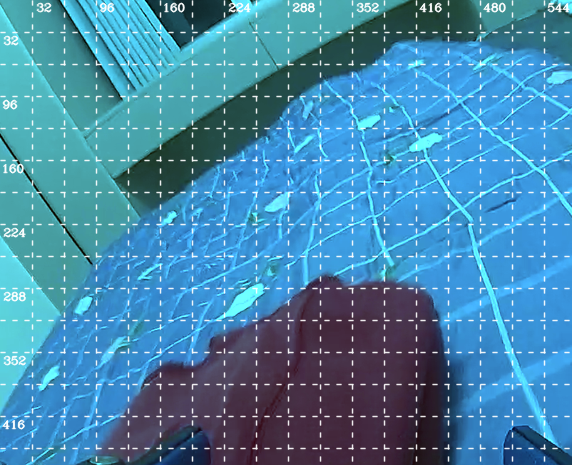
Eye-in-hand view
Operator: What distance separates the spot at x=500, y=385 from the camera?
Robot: 0.22 meters
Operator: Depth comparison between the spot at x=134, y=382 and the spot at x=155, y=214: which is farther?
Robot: the spot at x=155, y=214
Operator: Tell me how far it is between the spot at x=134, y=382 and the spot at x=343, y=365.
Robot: 0.34 meters
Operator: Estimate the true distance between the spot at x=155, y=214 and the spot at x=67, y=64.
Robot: 1.06 meters
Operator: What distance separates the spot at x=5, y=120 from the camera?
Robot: 1.77 meters
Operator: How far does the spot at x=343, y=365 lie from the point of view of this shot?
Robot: 0.22 meters
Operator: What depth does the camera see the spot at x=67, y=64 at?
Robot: 1.93 meters
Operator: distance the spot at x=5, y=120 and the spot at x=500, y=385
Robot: 2.00 meters
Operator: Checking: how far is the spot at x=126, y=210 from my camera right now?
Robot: 1.88 meters
